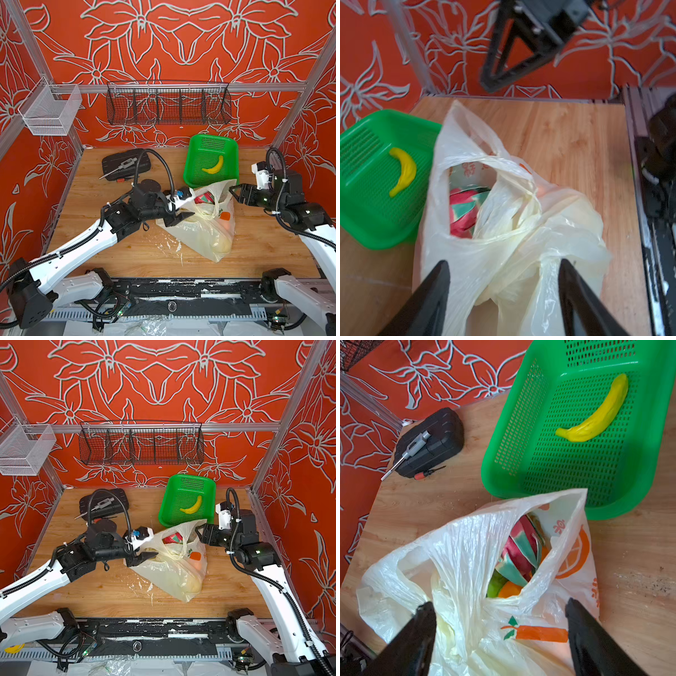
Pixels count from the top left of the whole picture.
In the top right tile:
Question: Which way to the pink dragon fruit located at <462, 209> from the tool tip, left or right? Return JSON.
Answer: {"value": "left"}

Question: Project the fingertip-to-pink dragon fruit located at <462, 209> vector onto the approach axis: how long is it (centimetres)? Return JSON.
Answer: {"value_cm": 15.8}

